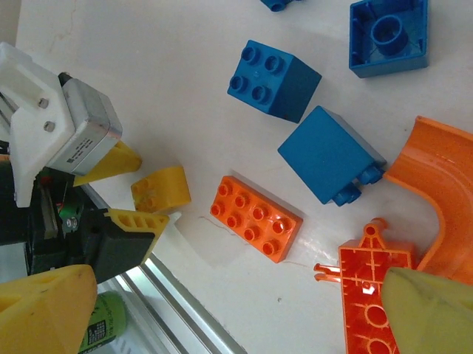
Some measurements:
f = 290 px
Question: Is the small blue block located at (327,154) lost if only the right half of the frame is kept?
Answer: no

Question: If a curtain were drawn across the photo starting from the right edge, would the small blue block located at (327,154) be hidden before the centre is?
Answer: yes

